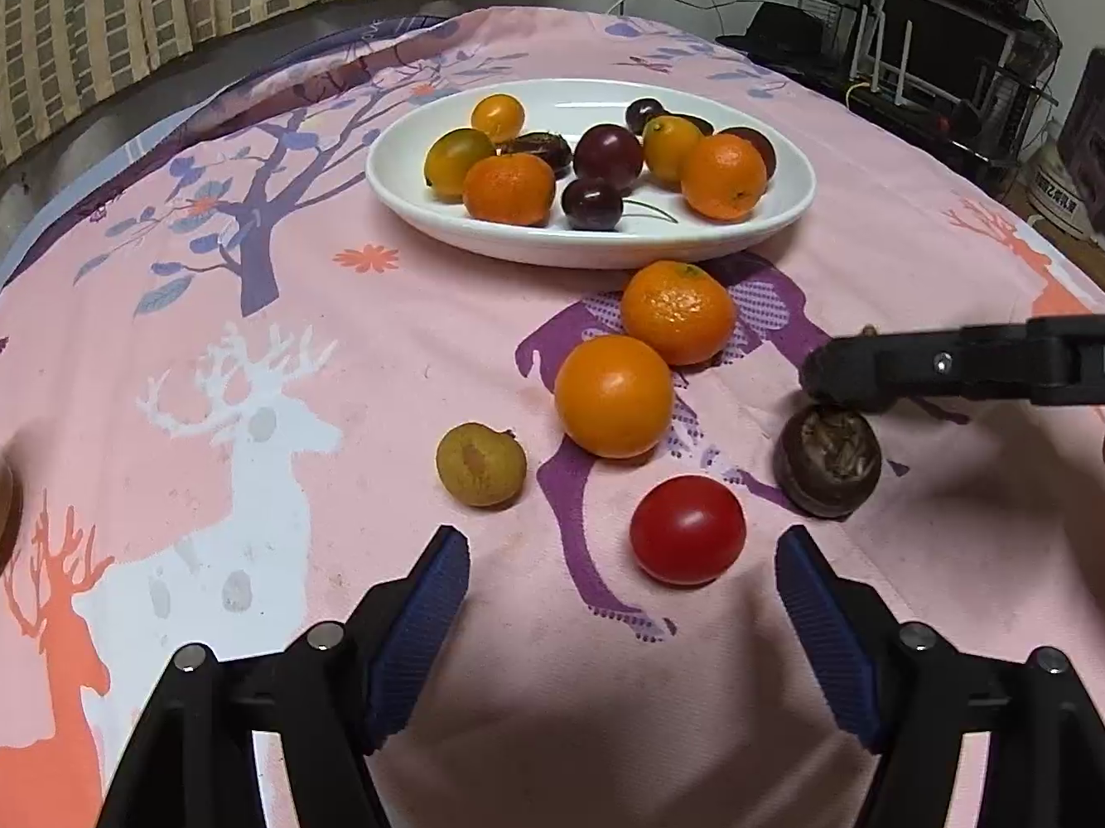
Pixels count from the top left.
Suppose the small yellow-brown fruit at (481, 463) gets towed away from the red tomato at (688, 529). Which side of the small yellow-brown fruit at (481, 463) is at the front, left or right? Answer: left
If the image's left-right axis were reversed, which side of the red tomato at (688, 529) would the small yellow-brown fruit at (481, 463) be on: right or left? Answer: right
